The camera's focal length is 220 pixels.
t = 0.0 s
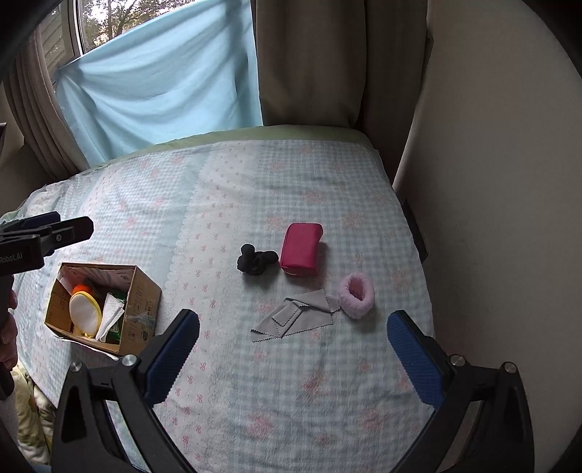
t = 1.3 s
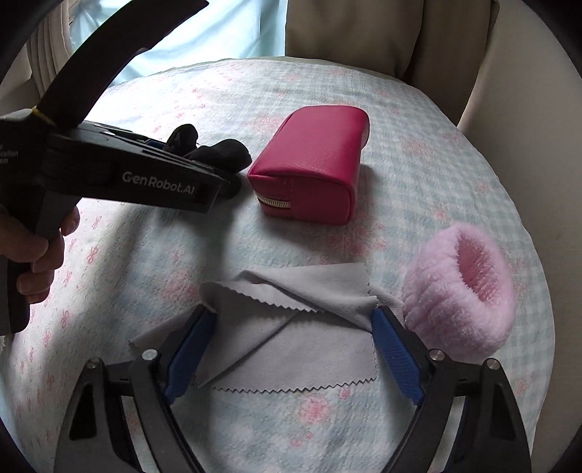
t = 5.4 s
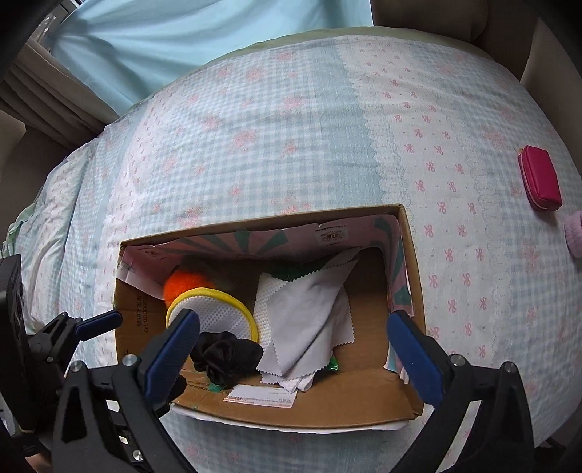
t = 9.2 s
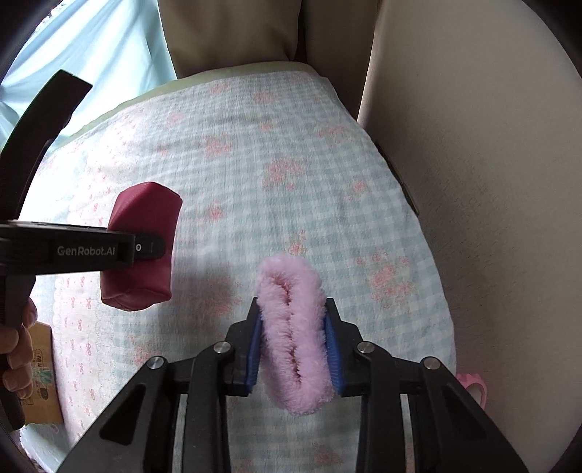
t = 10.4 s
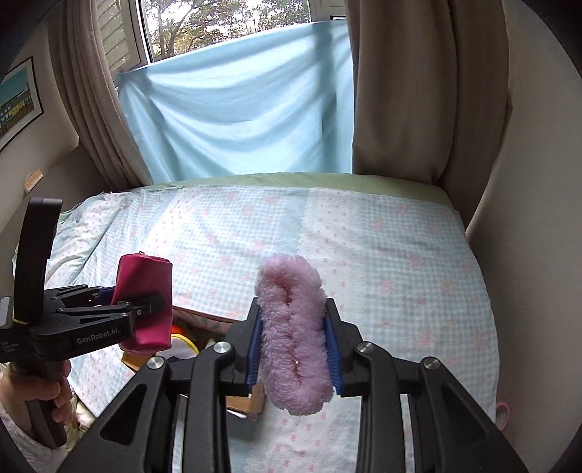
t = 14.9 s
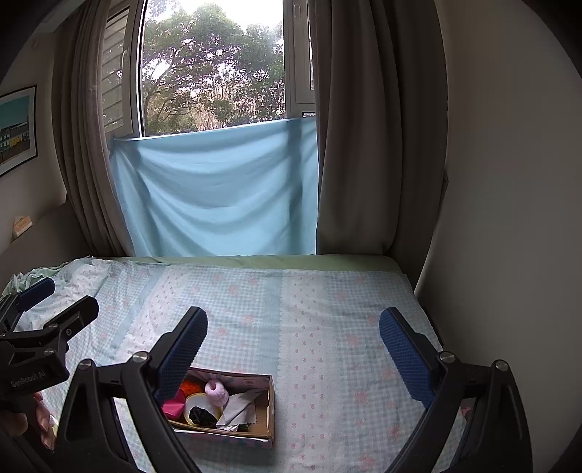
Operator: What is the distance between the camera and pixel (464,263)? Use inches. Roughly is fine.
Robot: 27 inches.
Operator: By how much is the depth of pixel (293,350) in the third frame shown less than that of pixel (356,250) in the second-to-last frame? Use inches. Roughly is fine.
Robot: 16 inches.
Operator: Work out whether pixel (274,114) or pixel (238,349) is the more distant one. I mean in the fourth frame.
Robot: Pixel (274,114).
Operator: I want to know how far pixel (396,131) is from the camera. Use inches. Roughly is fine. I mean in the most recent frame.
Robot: 29 inches.
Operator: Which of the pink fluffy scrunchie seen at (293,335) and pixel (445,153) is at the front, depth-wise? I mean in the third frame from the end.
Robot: The pink fluffy scrunchie seen at (293,335).
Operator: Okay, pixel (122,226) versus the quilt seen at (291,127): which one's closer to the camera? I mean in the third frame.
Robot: The quilt seen at (291,127).
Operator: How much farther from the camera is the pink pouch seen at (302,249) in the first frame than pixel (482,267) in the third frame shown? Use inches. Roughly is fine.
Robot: 8 inches.
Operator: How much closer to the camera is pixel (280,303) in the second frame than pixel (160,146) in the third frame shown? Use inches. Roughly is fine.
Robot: 12 inches.
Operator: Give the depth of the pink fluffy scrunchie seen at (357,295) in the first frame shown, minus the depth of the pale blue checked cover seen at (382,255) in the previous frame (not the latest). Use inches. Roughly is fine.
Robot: -8 inches.
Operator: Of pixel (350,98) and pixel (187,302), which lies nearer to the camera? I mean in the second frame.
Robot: Pixel (187,302).
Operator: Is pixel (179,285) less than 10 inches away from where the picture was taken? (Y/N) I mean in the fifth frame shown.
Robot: N.
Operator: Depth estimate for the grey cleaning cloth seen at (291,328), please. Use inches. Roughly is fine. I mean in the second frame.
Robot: 4 inches.
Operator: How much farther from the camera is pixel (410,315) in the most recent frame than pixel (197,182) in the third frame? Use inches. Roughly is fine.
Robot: 14 inches.
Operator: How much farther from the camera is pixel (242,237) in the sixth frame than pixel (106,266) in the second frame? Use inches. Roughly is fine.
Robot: 45 inches.
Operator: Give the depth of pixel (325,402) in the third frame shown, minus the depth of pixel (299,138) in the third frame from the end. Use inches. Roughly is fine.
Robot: -5 inches.
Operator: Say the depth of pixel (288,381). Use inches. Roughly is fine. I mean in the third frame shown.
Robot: 7 inches.
